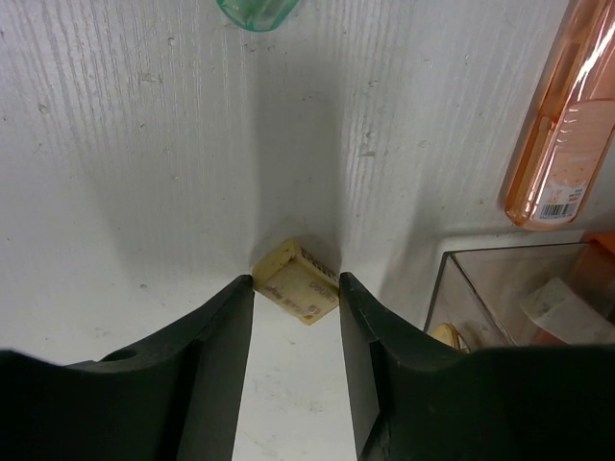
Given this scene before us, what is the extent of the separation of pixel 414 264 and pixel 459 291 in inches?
0.93

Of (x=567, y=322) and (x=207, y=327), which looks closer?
(x=207, y=327)

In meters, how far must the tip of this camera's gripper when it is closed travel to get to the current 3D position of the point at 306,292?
0.007

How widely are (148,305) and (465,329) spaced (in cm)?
12.6

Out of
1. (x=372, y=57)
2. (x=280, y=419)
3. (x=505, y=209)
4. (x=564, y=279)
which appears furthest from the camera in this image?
(x=280, y=419)

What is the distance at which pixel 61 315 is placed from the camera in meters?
0.156

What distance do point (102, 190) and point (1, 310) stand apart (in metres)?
0.075

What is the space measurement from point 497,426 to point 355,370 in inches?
2.71

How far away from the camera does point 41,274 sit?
143 mm

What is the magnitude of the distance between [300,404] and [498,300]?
0.396 ft

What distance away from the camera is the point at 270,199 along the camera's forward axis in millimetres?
136

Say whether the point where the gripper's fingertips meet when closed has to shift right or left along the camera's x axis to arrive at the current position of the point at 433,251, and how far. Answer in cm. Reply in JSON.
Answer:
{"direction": "right", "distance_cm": 5.7}

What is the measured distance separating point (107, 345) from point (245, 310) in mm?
86

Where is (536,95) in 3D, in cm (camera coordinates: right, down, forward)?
(7.5, -4.5, 12.3)

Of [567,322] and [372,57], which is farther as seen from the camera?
[567,322]

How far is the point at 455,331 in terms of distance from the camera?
14.1 centimetres

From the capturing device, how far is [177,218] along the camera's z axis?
0.136 metres

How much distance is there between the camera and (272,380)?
0.198m

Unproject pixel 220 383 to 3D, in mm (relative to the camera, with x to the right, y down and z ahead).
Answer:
(-22, 37, 93)

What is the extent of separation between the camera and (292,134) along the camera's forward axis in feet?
0.403

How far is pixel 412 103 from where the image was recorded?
12.1 centimetres

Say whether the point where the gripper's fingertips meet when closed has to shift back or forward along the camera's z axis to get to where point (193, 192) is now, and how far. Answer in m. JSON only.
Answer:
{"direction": "back", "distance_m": 0.018}

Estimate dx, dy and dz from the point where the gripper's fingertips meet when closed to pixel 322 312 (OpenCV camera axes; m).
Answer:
(0.011, 0.015, 0.014)

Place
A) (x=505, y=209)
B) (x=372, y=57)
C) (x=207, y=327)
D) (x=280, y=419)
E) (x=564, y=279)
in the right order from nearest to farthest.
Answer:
(x=207, y=327) → (x=372, y=57) → (x=505, y=209) → (x=564, y=279) → (x=280, y=419)

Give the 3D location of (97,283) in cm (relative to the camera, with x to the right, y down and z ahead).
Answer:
(-8.4, 2.0, 14.9)

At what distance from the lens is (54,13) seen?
0.319 ft

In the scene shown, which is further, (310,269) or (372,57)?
(310,269)
